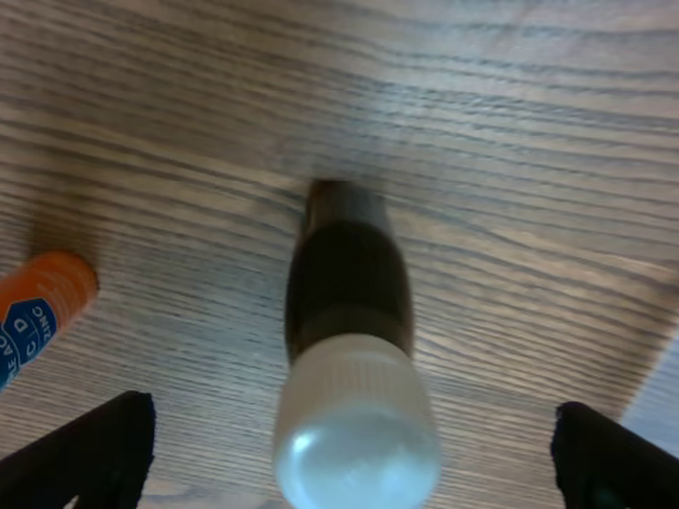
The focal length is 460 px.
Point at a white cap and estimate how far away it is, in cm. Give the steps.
Location: (358, 457)
Edge pixels: (277, 421), (433, 421)
Span in the image = 433 - 277 = 156 px
Actual span ≈ 2.7 cm
Distance = focal length × actual span / span in the image = 460 × 2.7 / 156 = 8.0 cm
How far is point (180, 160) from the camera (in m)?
0.17
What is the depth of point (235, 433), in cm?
21.1
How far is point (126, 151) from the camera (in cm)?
16.4
